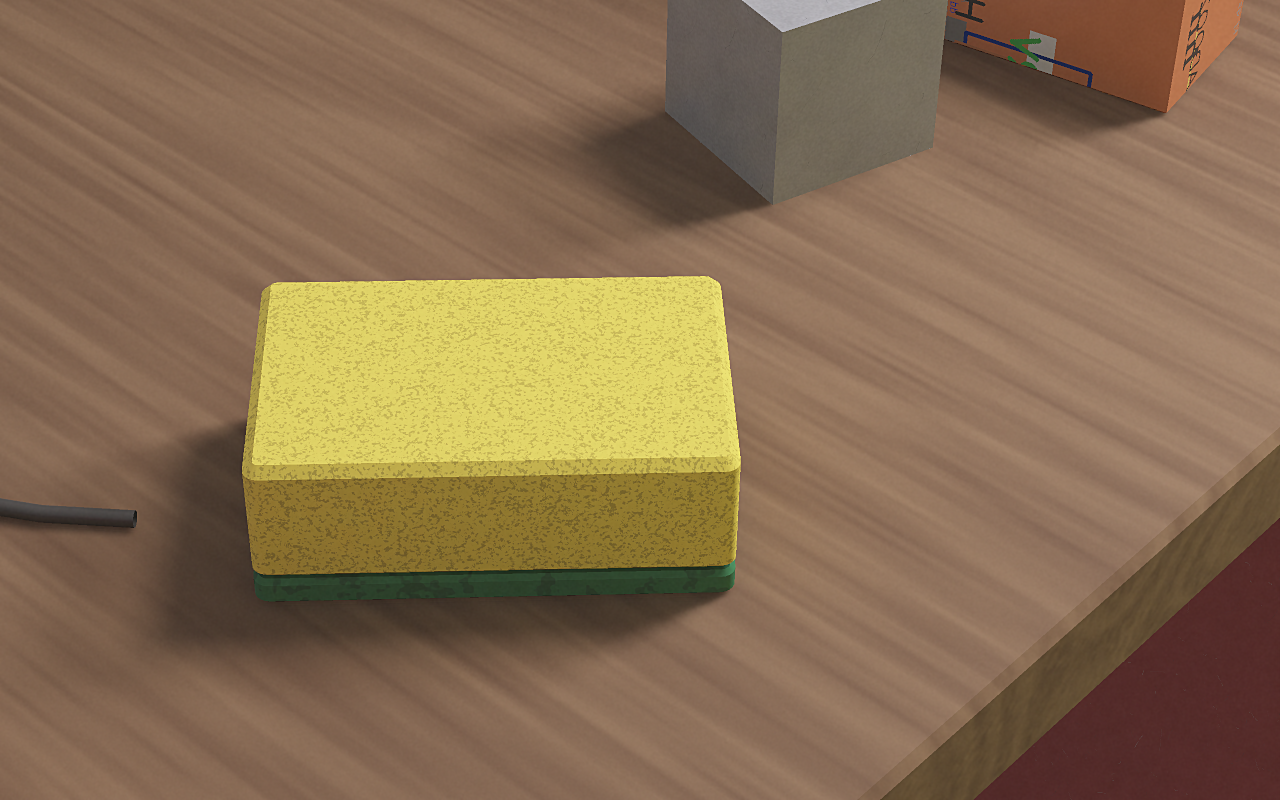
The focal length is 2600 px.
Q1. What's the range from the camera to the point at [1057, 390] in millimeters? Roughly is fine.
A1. It's roughly 551 mm from the lens.

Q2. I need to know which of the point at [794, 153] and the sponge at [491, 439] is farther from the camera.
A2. That's the point at [794, 153].

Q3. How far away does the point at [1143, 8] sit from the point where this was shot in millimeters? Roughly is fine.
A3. It's about 622 mm away.

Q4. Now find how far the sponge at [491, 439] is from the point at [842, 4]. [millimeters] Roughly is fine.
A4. My estimate is 156 mm.

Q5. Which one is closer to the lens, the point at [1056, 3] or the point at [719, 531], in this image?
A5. That's the point at [719, 531].

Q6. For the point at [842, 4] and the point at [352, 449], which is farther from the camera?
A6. The point at [842, 4], by depth.

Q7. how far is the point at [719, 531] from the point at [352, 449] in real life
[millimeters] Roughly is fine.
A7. It comes to 71 mm.

